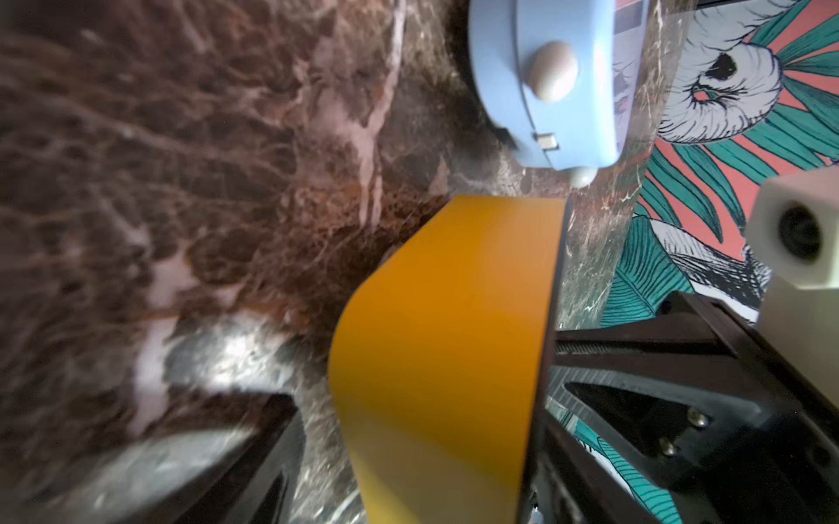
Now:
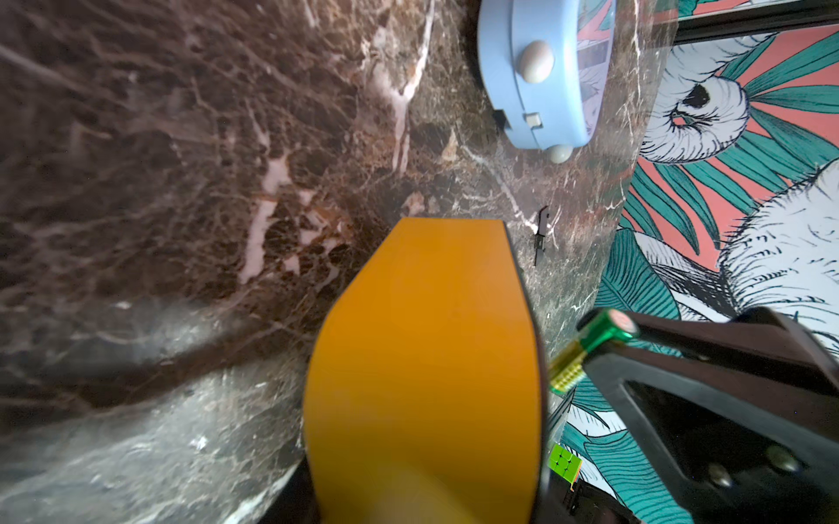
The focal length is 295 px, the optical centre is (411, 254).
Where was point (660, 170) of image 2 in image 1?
[680, 151]
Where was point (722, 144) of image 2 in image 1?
[751, 120]
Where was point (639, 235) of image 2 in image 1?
[655, 222]
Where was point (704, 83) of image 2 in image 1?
[730, 51]
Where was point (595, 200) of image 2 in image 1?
[611, 194]
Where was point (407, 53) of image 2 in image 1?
[369, 68]
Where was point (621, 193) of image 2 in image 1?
[637, 180]
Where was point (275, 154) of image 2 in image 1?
[163, 252]
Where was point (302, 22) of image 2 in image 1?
[181, 46]
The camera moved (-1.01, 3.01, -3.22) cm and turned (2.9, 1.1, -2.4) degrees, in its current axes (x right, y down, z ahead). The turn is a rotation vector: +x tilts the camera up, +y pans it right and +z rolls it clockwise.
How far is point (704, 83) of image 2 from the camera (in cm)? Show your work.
In image 1: (730, 51)
Lens distortion: small, but non-square pixels can throw off triangulation
Depth by eye ≈ 56.6 cm
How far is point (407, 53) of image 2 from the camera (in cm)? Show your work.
In image 1: (369, 68)
Lens distortion: small, but non-square pixels can throw off triangulation
Depth by eye ≈ 11.9 cm
